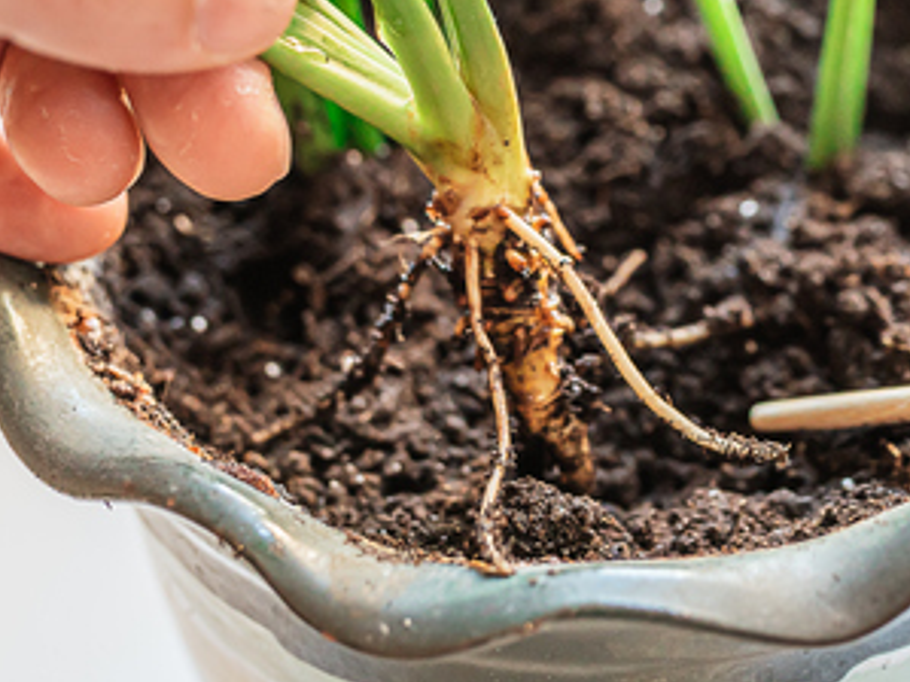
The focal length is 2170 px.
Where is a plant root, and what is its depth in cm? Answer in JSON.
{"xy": [534, 345], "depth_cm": 27.0}
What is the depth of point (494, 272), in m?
0.267
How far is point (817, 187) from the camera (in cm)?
32.6
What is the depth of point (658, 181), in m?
0.327
